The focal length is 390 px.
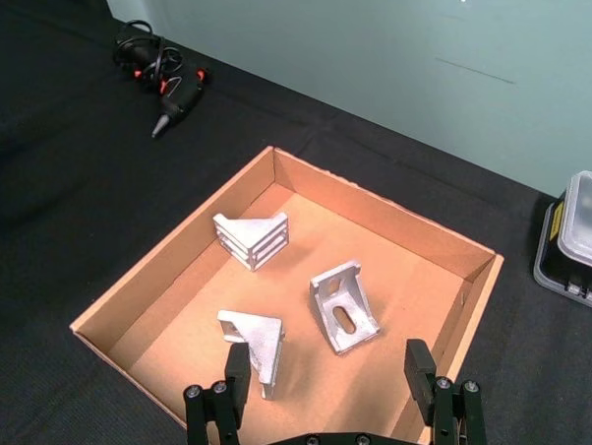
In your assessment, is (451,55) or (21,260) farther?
(451,55)

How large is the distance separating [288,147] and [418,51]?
36.4 centimetres

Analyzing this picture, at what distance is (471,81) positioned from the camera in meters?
0.599

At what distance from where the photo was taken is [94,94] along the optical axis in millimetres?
443

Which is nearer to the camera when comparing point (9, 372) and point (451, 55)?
point (9, 372)

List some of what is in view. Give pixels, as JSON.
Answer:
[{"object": "irons", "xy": [255, 340]}]

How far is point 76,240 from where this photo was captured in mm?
314

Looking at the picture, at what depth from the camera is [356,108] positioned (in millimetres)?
769

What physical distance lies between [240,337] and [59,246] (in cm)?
17.0

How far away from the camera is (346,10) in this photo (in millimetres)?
644

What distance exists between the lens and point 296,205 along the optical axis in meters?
0.342

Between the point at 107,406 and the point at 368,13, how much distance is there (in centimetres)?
64.2

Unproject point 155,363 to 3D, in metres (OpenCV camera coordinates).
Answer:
(-0.092, 0.092, 0.253)

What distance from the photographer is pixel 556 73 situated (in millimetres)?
525

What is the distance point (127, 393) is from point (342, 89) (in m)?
0.663

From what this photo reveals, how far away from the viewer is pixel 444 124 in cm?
67.7

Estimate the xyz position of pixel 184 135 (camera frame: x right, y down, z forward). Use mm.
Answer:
(-116, -91, 402)

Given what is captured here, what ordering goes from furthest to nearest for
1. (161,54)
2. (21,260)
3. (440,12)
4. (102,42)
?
(440,12)
(102,42)
(161,54)
(21,260)
